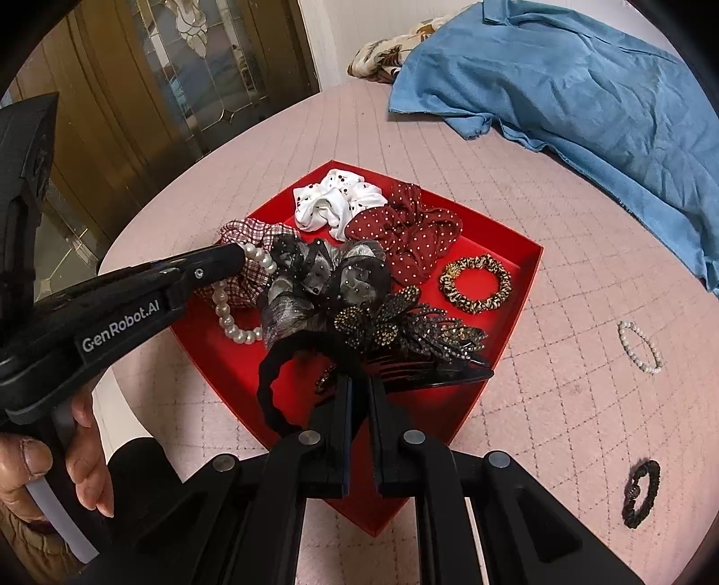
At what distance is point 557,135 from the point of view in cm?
30.3

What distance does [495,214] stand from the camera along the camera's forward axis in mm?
256

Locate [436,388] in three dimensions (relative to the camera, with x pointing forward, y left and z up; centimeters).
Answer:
(17.2, -5.4, -5.1)

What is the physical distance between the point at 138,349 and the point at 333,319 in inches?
9.16

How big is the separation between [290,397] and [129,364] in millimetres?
206

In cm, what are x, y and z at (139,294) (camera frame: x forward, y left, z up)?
(6.7, 6.8, 0.5)

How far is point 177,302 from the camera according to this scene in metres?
0.085

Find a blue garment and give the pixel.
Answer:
(584, 76)

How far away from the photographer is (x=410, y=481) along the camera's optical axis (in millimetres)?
64

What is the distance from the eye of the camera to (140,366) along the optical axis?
0.707 feet

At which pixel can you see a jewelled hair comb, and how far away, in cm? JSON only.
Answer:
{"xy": [404, 328], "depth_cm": 13.5}

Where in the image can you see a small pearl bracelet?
[640,346]

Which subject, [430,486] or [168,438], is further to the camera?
[168,438]

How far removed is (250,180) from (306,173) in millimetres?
90

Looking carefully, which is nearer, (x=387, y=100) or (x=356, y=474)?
(x=356, y=474)

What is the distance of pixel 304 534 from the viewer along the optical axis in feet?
0.428

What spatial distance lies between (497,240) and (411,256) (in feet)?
0.286

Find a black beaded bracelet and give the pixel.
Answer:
[642,492]

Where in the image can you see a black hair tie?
(269,391)

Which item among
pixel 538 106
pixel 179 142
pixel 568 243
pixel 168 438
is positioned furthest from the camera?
pixel 179 142

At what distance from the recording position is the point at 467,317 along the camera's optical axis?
19.5 cm

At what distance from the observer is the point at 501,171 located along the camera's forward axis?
0.982 ft

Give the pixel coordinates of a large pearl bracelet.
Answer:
[234, 315]
